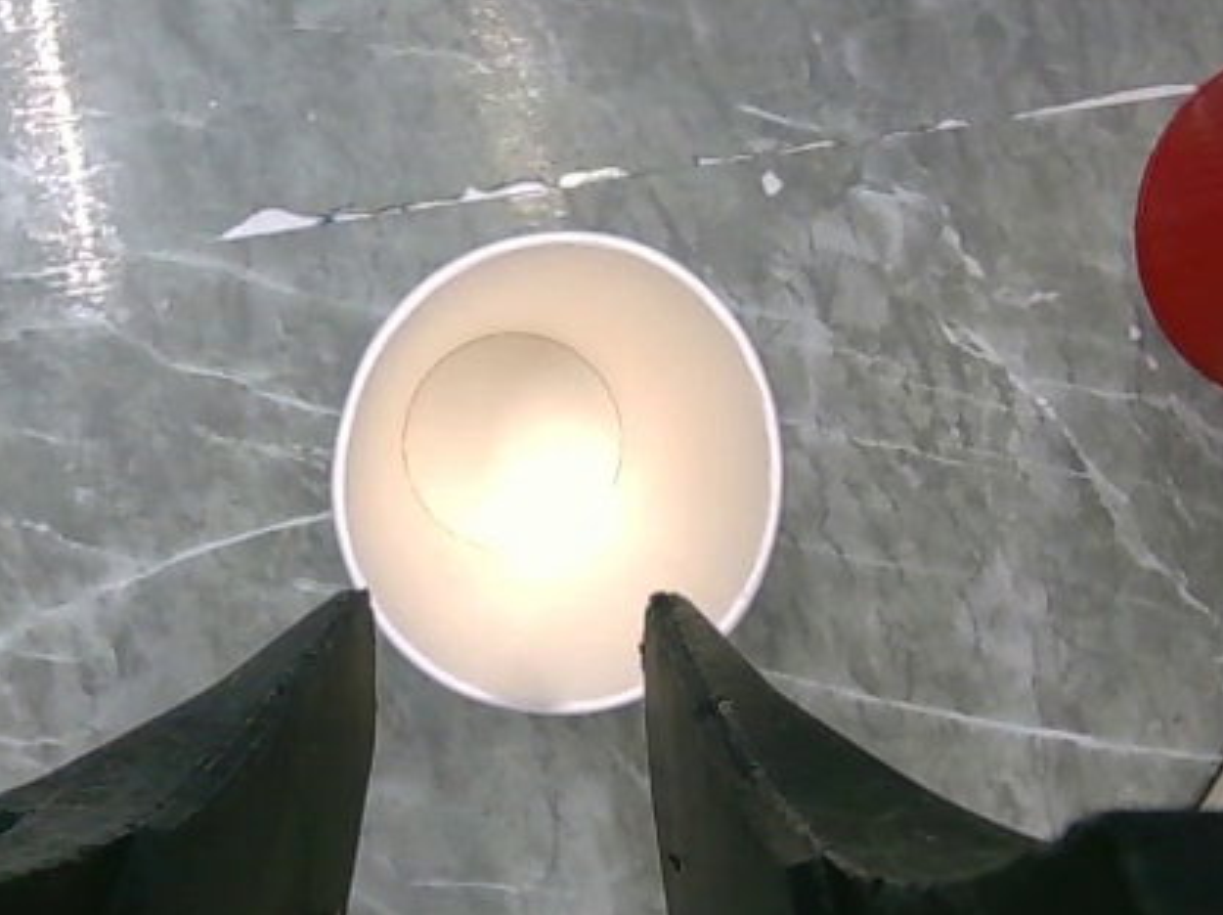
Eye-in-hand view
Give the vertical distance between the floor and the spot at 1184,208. ~2.0 cm
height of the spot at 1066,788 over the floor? ~0.0 cm
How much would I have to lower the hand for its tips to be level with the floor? ~17.8 cm
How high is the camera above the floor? ~32.4 cm
